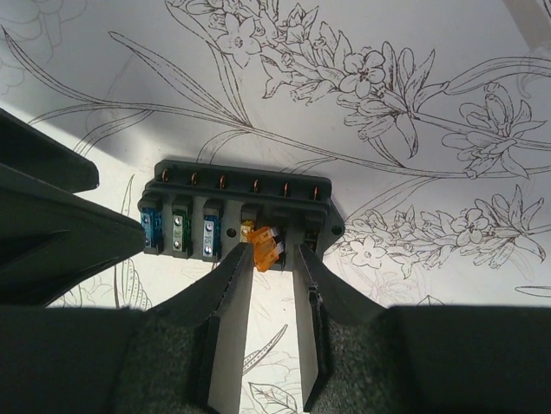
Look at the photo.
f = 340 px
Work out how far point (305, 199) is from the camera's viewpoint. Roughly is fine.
Close to 17 cm.
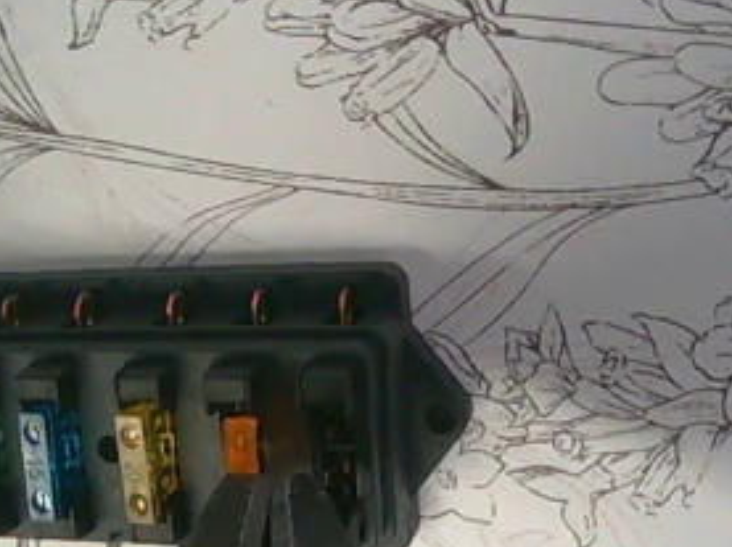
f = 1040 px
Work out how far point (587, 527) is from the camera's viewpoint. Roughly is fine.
Close to 19 cm.
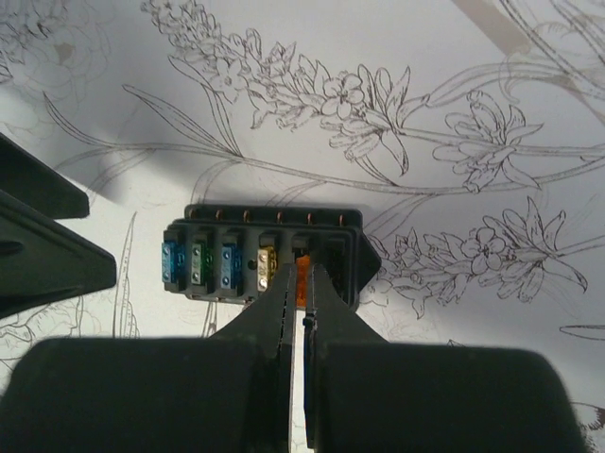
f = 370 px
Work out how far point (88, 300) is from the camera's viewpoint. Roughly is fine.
Close to 23 cm.
